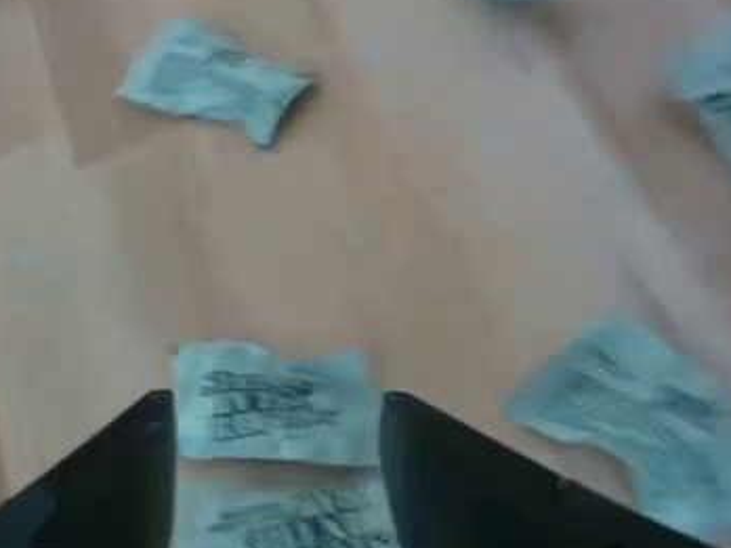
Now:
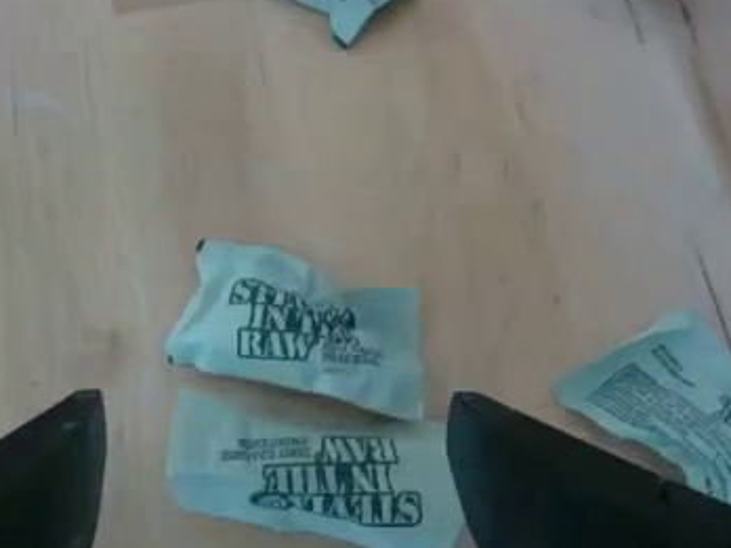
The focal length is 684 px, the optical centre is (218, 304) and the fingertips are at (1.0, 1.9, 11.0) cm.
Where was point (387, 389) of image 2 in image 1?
[345, 443]
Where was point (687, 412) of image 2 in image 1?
[626, 407]
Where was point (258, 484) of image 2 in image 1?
out of view
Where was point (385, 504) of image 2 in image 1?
[358, 547]
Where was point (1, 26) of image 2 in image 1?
out of view
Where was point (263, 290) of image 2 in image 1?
[225, 379]
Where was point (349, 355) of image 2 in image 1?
[306, 420]
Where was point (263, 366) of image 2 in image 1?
[236, 445]
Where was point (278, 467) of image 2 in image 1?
[256, 531]
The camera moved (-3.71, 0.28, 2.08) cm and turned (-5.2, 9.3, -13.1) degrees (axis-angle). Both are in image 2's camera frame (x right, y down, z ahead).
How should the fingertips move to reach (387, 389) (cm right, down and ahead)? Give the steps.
In image 1: (345, 443)
Lens distortion: small
With the camera's turn undone = (345, 443) rotated by (5.2, -9.3, 13.1) degrees = (206, 390)
Shift in x = 206 - 387 = -181 px
Pixels from centre = 206 - 218 = -12 px
Depth = (focal length * move right - pixels from centre * move ahead) / shift = (684 * (-3.71) - (-12) * 2.08) / (-181) = (-2537.64 - (-24.96)) / (-181) = -2512.68 / (-181) = 13.9 cm
Right of the camera = (x - centre x) * depth / focal length = (387 - 218) * 13.9 / 684 = 3.4 cm
Down from the camera = (y - centre y) * depth / focal length = (389 - 304) * 13.9 / 684 = 1.7 cm
Offset = (right, down, depth) - fingertips = (3.4, 1.7, 13.9) - (1.0, 1.9, 11.0) = (2.4, -0.2, 2.9) cm
Would the fingertips close on that exact spot? no
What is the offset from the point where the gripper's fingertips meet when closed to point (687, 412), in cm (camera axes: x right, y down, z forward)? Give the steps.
In image 1: (626, 407)
Lens distortion: small
With the camera's turn undone = (626, 407) rotated by (5.2, -9.3, 13.1) degrees = (461, 409)
Shift in x = 461 - 687 = -226 px
Pixels from centre = 461 - 218 = 243 px
Depth = (focal length * move right - pixels from centre * move ahead) / shift = (684 * (-3.71) - 243 * 2.08) / (-226) = (-2537.64 - 505.44) / (-226) = -3043.08 / (-226) = 13.5 cm
Right of the camera ≈ 9.4 cm
Down from the camera ≈ 2.2 cm
Offset = (right, down, depth) - fingertips = (9.4, 2.2, 13.5) - (1.0, 1.9, 11.0) = (8.4, 0.3, 2.5) cm
Would the fingertips close on that exact spot? no
